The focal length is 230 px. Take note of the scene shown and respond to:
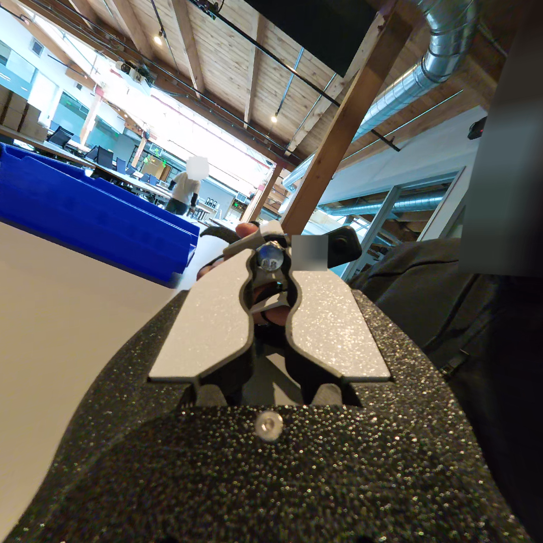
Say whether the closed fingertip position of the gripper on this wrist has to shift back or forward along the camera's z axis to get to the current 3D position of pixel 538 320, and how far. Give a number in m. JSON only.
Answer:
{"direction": "forward", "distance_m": 0.072}

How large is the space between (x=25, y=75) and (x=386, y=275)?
8.197 meters

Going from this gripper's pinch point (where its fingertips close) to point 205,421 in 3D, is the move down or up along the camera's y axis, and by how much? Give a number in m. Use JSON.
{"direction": "down", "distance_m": 0.043}

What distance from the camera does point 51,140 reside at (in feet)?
14.214

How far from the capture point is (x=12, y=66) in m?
4.694

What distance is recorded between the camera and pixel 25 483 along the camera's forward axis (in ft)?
0.363

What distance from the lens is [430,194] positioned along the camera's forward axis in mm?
3139

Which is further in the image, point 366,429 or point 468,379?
point 468,379

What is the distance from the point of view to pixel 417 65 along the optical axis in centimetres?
177.0

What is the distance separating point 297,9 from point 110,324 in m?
2.469

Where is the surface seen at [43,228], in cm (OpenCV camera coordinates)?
(-36.0, -6.8, 36.0)

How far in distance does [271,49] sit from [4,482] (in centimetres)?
466.6

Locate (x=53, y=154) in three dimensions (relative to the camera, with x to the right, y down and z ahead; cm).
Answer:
(-209.5, -112.3, 218.8)

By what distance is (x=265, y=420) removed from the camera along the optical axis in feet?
0.170

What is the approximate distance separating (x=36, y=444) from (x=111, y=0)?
603.8cm

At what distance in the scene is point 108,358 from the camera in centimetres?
20.2

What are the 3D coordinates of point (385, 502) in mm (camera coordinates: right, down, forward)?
(20, 41, 40)

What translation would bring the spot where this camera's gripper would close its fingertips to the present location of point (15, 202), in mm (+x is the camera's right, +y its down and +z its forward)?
(-383, -94, 197)

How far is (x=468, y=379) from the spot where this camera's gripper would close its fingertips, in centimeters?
25.0

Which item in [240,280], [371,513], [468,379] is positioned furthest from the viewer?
[468,379]

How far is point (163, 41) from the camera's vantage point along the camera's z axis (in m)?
4.252

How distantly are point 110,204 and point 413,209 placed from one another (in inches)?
161.42

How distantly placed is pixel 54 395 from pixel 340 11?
8.619 feet

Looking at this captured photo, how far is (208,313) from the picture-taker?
0.275 ft

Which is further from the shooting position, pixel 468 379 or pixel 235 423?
pixel 468 379

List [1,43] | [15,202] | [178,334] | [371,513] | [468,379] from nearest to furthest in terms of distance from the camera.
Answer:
[371,513] < [178,334] < [468,379] < [15,202] < [1,43]

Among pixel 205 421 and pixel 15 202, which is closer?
pixel 205 421
